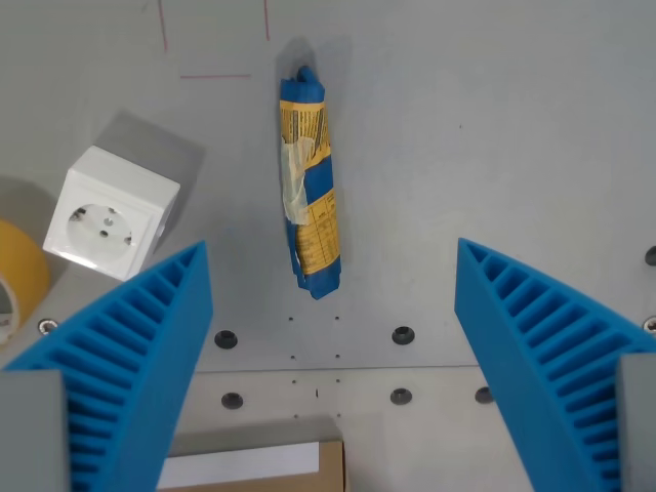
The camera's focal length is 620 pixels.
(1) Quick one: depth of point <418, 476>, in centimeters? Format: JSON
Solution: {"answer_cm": 56.3}
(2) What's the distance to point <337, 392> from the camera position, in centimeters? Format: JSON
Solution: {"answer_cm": 51.7}
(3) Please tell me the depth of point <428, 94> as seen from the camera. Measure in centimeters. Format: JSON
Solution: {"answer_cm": 40.8}
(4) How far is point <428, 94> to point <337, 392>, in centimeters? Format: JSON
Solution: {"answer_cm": 25.3}
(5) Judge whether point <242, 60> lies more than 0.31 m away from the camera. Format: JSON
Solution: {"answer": true}
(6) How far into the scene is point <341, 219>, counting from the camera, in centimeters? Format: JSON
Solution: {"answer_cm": 44.7}
